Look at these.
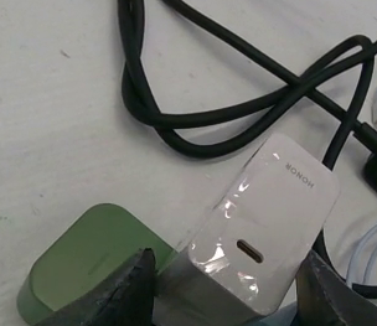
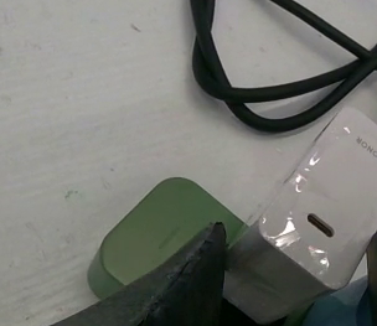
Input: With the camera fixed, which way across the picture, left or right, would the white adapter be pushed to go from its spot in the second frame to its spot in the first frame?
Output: Left.
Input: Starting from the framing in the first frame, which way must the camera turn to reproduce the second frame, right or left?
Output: Left.
